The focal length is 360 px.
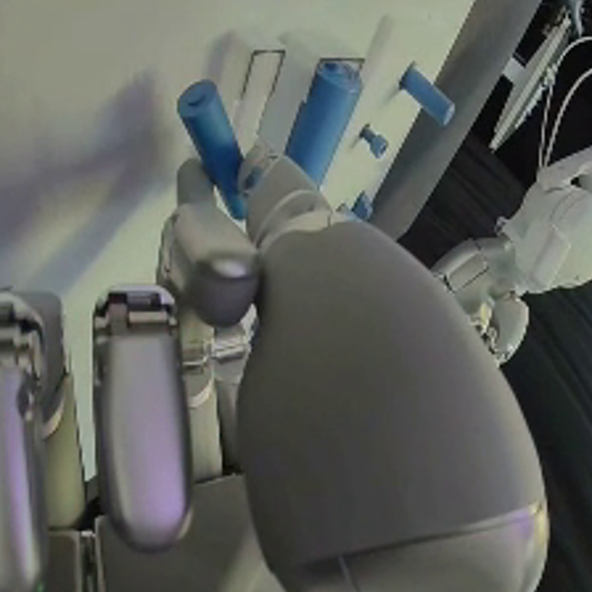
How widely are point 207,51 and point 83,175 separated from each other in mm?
58

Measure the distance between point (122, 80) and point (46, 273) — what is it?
6.9 cm

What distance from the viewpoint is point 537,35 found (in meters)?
1.164

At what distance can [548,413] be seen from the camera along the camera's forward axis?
124.4 cm

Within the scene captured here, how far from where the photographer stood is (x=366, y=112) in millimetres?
235

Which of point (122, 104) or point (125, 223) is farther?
point (125, 223)

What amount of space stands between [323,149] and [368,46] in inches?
2.84

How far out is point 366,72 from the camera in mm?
200

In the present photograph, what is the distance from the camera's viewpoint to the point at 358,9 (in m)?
0.159

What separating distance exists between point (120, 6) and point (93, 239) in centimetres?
7.6

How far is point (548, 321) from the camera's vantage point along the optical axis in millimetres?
1545

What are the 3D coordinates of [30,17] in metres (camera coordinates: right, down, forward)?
(-0.067, -0.056, 0.063)

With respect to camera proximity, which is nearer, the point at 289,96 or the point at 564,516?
the point at 289,96

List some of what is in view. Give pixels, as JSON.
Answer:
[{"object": "small blue peg", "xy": [210, 122]}]

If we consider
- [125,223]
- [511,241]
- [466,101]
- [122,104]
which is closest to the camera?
[122,104]

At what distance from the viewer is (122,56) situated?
9.2 cm

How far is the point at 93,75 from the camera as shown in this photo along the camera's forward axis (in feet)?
0.289

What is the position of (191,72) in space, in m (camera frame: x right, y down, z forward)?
(-0.038, -0.065, 0.115)
